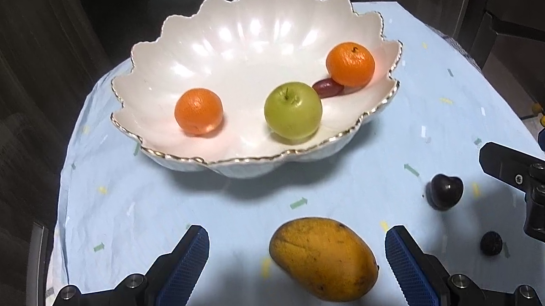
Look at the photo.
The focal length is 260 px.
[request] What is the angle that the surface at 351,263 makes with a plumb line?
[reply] around 82°
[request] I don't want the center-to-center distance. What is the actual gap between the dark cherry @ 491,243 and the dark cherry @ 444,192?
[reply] around 37 millimetres
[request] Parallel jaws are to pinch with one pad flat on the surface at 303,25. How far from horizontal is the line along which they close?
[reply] around 43°
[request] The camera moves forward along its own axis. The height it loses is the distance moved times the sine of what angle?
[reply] around 54°
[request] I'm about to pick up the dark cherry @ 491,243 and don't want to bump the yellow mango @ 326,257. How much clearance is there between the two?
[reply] around 98 millimetres
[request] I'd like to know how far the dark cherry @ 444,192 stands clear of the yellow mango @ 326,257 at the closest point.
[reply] around 74 millimetres
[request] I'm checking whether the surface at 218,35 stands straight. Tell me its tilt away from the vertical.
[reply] around 46°
